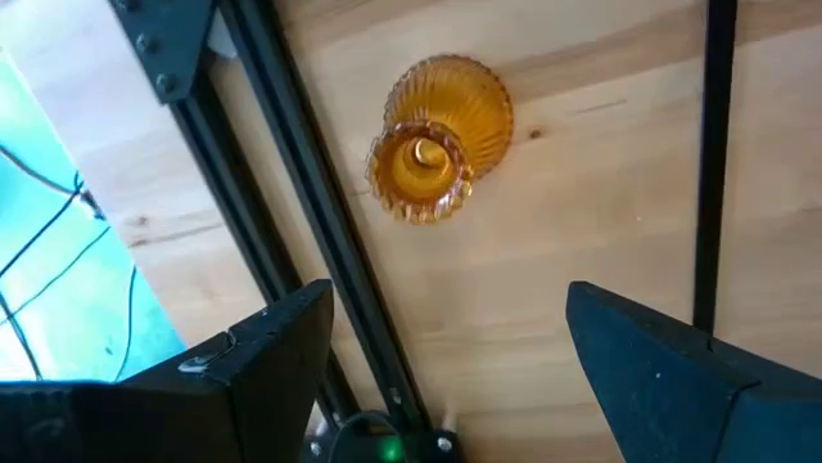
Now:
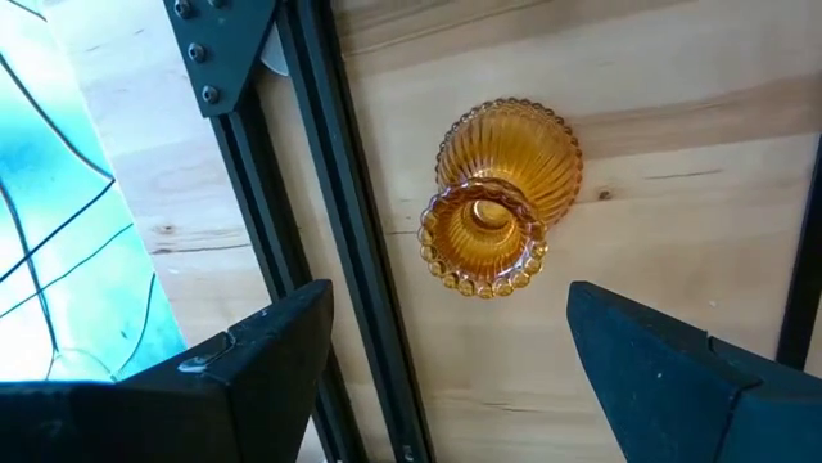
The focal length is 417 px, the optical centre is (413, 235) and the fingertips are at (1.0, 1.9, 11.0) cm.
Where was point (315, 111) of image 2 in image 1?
[266, 87]
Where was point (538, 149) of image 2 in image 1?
[470, 97]
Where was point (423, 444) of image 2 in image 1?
[409, 387]
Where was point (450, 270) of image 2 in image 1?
[397, 205]
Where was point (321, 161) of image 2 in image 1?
[279, 134]
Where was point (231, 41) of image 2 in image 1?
[178, 29]
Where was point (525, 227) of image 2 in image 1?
[452, 156]
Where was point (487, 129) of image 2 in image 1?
[421, 83]
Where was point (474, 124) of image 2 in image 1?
[410, 81]
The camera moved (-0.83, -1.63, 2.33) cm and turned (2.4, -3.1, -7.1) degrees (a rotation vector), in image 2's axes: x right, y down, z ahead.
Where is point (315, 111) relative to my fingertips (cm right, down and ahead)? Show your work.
Match in image 1: (266, 87)
Lens distortion: small
Without the rotation = (266, 87) rotated by (-2.4, 3.1, 7.1) degrees = (310, 93)
Shift in y = 93 - 111 = -18 px
Pixels from centre = 93 - 235 = -142 px
Depth = (focal length * move down - pixels from centre * move ahead) / shift = (417 * (-1.63) - (-142) * 2.33) / (-18) = (-679.71 - (-330.86)) / (-18) = -348.85 / (-18) = 19.4 cm
Right of the camera = (x - centre x) * depth / focal length = (315 - 413) * 19.4 / 417 = -4.6 cm
Down from the camera = (y - centre y) * depth / focal length = (111 - 235) * 19.4 / 417 = -5.8 cm
Offset = (right, down, depth) - fingertips = (-4.6, -5.8, 19.4) - (1.0, 1.9, 11.0) = (-5.6, -7.7, 8.4) cm
Is that point where the fingertips would close? no
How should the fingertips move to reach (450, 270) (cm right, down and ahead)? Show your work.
Match in image 1: (397, 205)
Lens distortion: small
Without the rotation = (397, 205) rotated by (-2.4, 3.1, 7.1) degrees = (422, 222)
Shift in y = 222 - 270 = -48 px
Pixels from centre = 222 - 235 = -13 px
Depth = (focal length * move down - pixels from centre * move ahead) / shift = (417 * (-1.63) - (-13) * 2.33) / (-48) = (-679.71 - (-30.29)) / (-48) = -649.42 / (-48) = 13.5 cm
Right of the camera = (x - centre x) * depth / focal length = (450 - 413) * 13.5 / 417 = 1.2 cm
Down from the camera = (y - centre y) * depth / focal length = (270 - 235) * 13.5 / 417 = 1.1 cm
Offset = (right, down, depth) - fingertips = (1.2, 1.1, 13.5) - (1.0, 1.9, 11.0) = (0.2, -0.8, 2.5) cm
Is that point where the fingertips would close? no
